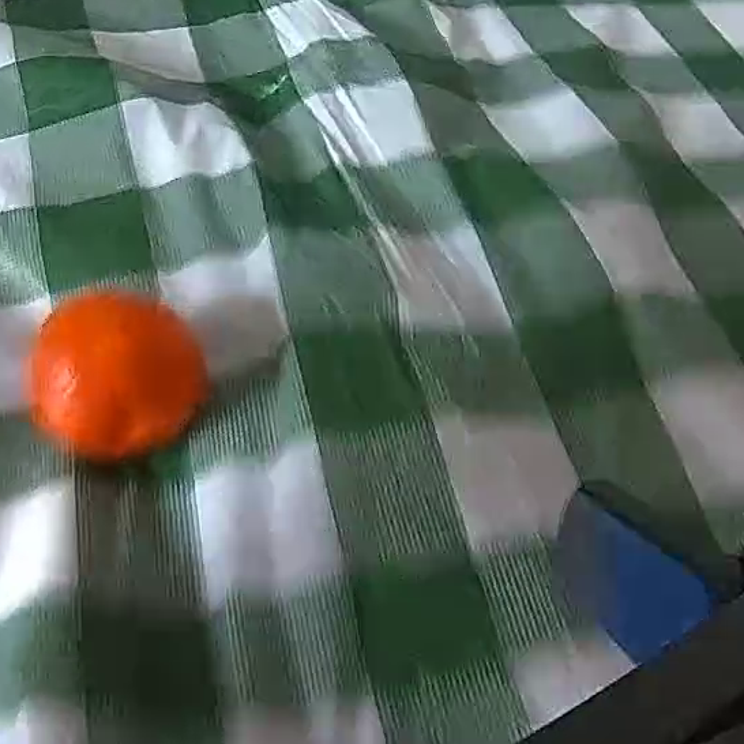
the orange at pixel (113, 368) z-depth: 8 inches
